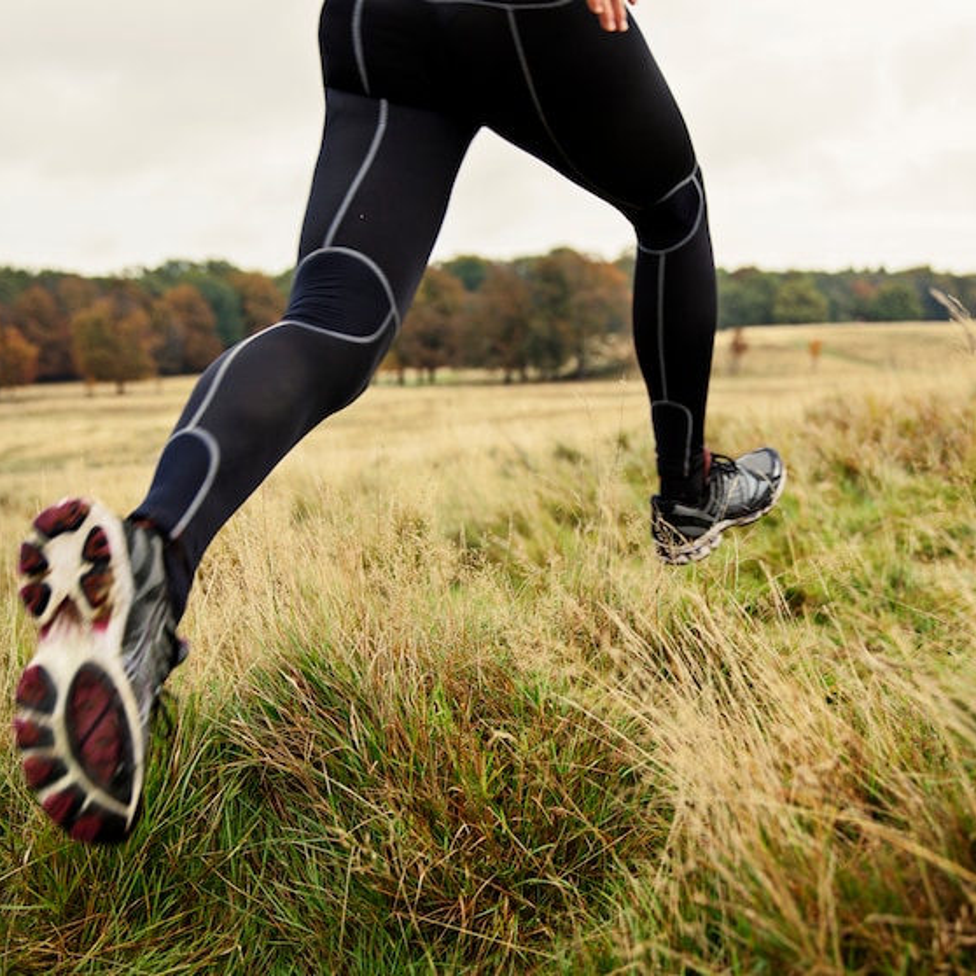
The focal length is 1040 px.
What is the real-world size of the running shoe near (93, 663) at its longest?
a. 0.692 m b. 1.107 m c. 0.270 m d. 0.432 m
c
I'd like to know the width of the running shoe near (93, 663).
a. 0.117 m b. 0.180 m c. 0.277 m
a
From where this photo was taken, how far away is the running shoe near (93, 663)?
a. 0.819 m b. 0.411 m
a
